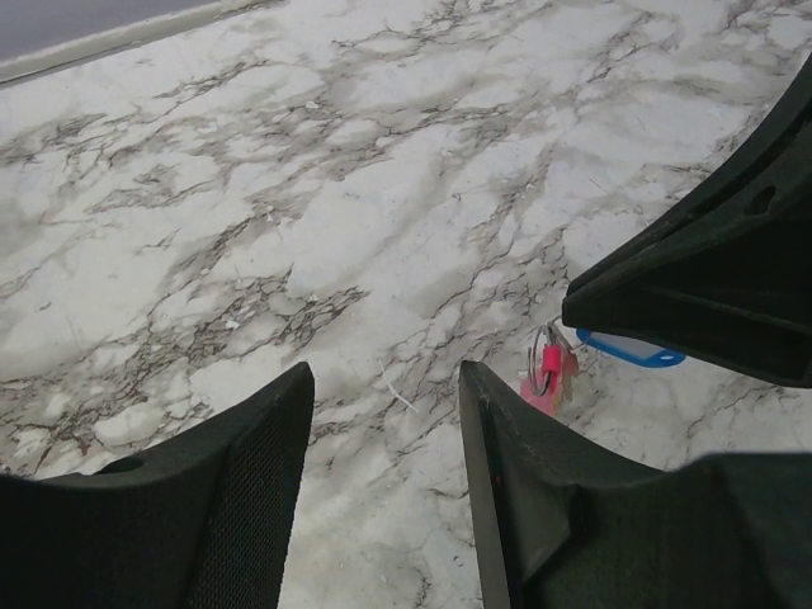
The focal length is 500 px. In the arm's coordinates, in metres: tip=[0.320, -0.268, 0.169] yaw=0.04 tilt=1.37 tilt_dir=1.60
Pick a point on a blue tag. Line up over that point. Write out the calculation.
Blue tag: pixel (643, 354)
Going straight down, the gripper lands at: (393, 472)
Error right in the picture ≈ 0.101 m
Error up in the picture ≈ 0.023 m
Picture right, in the arm's axes = (cos(yaw), sin(yaw)) = (cos(0.04), sin(0.04)) = (0.999, 0.040)
Picture up, in the arm's axes = (-sin(yaw), cos(yaw)) = (-0.040, 0.999)
Move = error right * picture right + error up * picture up = 0.101 * (0.999, 0.040) + 0.023 * (-0.040, 0.999) = (0.100, 0.027) m
Target = tip + move = (0.320, -0.268) + (0.100, 0.027) = (0.420, -0.241) m
Distance to move = sqrt(0.100^2 + 0.027^2) = 0.104 m
Lined up to begin with (within 0.02 m)? 0.104 >= 0.02, so no
